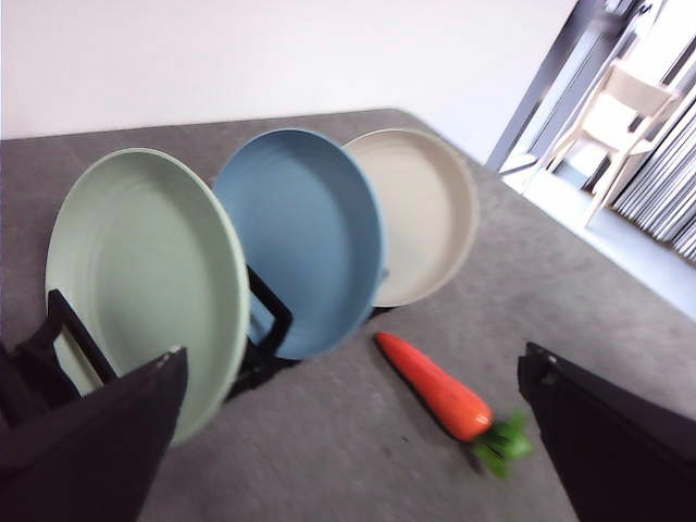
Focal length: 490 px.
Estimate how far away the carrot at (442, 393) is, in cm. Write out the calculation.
Physical span ≈ 14.2 cm
Edges: (381, 332), (482, 433)
Apparent span = √((482 − 381)² + (433 − 332)²) = 143 px
Distance from the camera = focal length × physical span ÷ apparent span = 490 × 14.2 ÷ 143 = 48.7 cm
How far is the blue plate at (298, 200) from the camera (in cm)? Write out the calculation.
Physical span ≈ 19.8 cm
Edges: (270, 132), (349, 333)
Apparent span = √((349 − 270)² + (333 − 132)²) = 216 px
Distance from the camera = focal length × physical span ÷ apparent span = 490 × 19.8 ÷ 216 = 44.9 cm
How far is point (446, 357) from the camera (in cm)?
56.2
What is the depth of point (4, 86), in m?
0.544
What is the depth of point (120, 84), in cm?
63.7
